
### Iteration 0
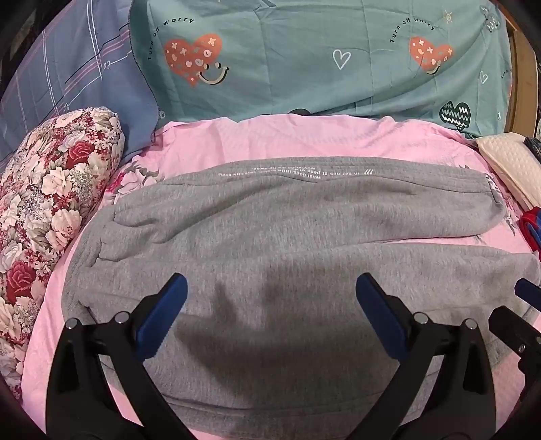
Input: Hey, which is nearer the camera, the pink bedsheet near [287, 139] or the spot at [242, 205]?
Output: the spot at [242, 205]

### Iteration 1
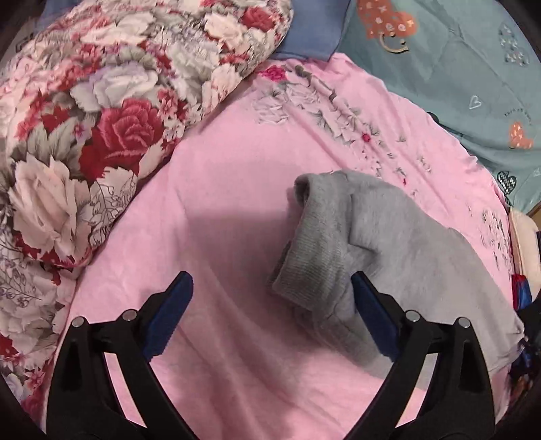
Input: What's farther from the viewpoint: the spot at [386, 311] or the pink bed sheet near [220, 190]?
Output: the pink bed sheet near [220, 190]

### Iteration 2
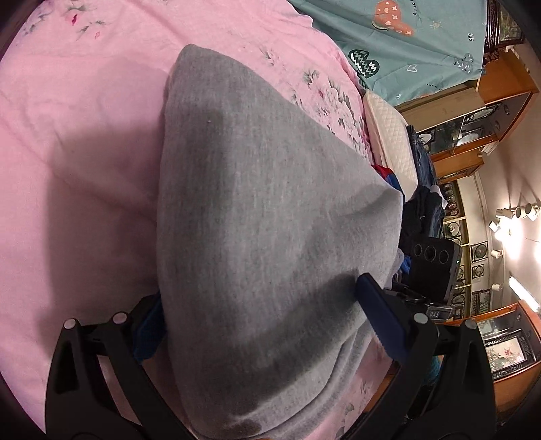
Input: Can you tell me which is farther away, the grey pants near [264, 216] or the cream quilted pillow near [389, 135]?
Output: the cream quilted pillow
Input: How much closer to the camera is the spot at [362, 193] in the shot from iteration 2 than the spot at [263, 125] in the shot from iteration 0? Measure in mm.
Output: 265 mm
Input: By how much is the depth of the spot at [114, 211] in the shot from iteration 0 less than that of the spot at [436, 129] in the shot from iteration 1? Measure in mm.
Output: 157 mm
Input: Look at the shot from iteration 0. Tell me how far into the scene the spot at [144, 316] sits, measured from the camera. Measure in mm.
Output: 70 mm
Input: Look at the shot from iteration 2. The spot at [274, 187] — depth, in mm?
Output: 97 mm
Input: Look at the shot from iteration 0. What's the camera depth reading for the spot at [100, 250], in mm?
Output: 190 mm
